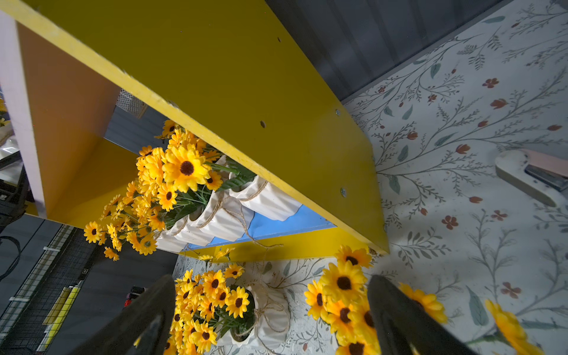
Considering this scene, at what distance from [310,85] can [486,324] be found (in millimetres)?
318

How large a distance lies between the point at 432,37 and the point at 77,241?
1108 millimetres

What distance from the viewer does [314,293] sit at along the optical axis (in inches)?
8.68

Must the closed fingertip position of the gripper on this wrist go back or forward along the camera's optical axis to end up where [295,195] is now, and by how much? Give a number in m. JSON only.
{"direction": "forward", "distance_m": 0.088}

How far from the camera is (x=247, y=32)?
0.635 ft

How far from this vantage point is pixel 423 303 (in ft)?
0.551

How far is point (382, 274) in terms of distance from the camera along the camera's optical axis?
0.971 feet

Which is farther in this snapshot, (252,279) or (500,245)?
(252,279)

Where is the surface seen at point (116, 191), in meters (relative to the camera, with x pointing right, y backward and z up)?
(-0.396, -0.495, -0.041)

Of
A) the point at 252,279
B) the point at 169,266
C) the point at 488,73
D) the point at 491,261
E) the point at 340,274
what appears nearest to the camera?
the point at 340,274

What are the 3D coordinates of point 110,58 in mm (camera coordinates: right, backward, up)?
(-81, -97, 53)

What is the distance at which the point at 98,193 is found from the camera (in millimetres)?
470

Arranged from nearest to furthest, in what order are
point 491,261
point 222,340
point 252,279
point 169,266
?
point 491,261, point 222,340, point 252,279, point 169,266

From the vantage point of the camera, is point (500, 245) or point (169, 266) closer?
point (500, 245)

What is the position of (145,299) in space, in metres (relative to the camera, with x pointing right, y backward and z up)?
(-0.046, -0.071, -0.042)

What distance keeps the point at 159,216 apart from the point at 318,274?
0.980 ft

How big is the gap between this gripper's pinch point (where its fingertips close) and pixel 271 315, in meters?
0.296

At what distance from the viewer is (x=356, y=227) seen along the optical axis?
24.2 centimetres

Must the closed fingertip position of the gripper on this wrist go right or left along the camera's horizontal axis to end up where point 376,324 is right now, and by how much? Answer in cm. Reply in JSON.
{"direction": "right", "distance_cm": 4.7}

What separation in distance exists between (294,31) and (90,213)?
59.6 cm

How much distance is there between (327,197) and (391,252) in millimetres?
173

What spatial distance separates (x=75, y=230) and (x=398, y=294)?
92.3 centimetres

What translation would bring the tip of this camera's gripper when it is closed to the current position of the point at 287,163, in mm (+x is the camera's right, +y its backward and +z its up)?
(10, -83, 59)

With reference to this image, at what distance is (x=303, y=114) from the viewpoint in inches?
8.99

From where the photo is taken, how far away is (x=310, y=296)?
0.221m

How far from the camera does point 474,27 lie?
354mm

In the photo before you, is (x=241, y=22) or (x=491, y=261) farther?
(x=491, y=261)
